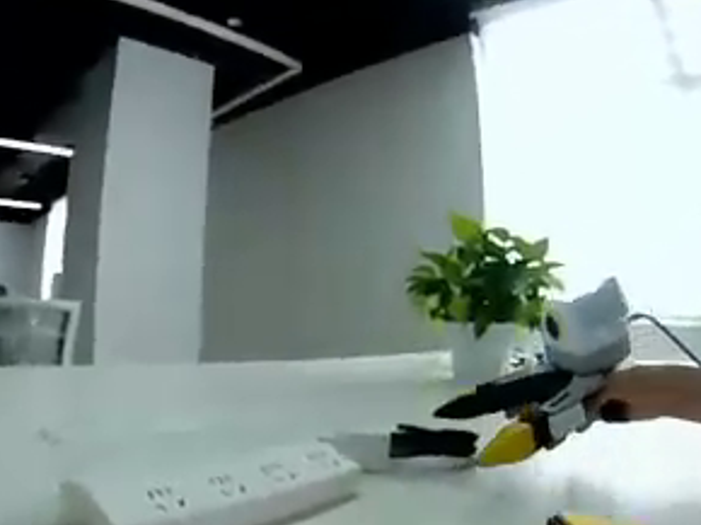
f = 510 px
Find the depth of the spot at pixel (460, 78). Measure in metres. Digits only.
2.73
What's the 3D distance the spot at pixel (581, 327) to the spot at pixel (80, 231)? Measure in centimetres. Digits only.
302
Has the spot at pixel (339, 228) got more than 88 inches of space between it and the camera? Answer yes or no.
yes
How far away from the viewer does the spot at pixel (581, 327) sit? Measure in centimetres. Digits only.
42
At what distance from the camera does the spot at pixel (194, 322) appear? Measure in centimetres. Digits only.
314
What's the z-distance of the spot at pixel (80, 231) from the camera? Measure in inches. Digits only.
110
